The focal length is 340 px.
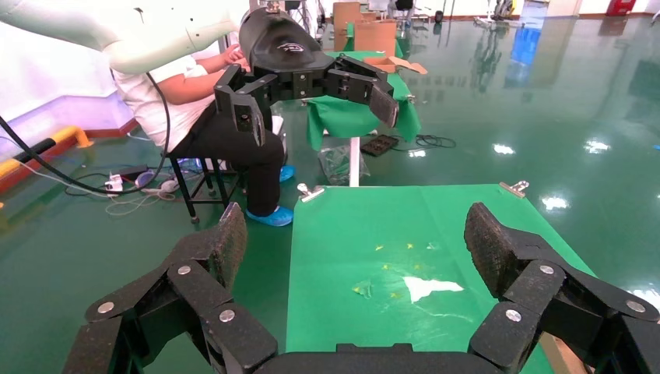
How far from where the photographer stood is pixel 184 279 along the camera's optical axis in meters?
0.094

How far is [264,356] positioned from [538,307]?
6.6 centimetres

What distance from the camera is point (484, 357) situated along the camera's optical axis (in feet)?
0.228

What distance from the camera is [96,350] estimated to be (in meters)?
0.073

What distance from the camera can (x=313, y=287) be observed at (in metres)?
0.680

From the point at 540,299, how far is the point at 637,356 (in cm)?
2.1

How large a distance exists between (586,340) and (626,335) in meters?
0.015

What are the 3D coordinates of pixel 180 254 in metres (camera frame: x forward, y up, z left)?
(0.106, -0.020, 0.048)

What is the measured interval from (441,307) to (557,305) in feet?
1.921

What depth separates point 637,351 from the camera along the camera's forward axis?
0.075 meters

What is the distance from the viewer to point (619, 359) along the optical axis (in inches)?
3.22

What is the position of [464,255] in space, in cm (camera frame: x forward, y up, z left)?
(74.1, -14.2, -28.9)

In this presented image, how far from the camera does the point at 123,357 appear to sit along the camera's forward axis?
7.8cm

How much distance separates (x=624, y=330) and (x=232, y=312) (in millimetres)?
94

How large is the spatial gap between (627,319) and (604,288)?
0.039 feet

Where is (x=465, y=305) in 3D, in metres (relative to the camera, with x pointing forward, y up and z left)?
(0.636, -0.215, -0.250)

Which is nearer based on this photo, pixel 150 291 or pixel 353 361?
pixel 353 361

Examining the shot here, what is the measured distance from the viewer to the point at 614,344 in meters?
0.083

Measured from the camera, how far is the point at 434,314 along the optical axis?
0.620 m
